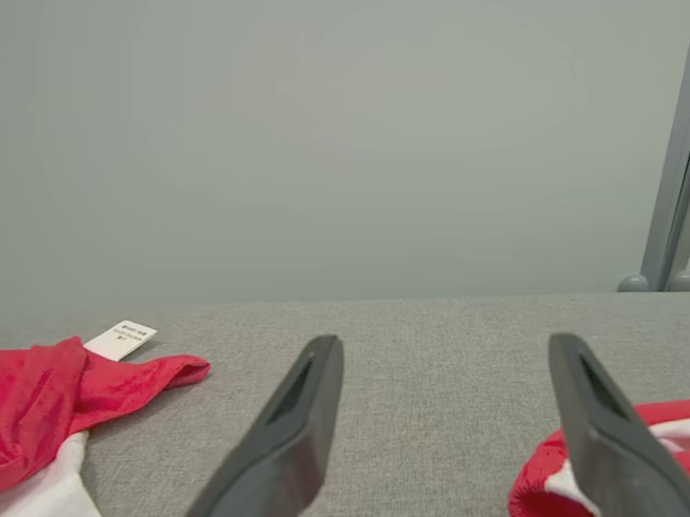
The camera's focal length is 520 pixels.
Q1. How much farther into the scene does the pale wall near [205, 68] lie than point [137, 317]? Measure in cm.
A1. 21.3 cm

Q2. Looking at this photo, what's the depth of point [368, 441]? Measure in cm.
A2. 23.0 cm

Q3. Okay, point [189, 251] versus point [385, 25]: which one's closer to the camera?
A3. point [385, 25]

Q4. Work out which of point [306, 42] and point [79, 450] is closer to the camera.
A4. point [79, 450]

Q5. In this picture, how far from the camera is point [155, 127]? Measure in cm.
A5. 62.4 cm

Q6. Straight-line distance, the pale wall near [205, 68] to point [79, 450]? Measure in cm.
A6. 45.3 cm

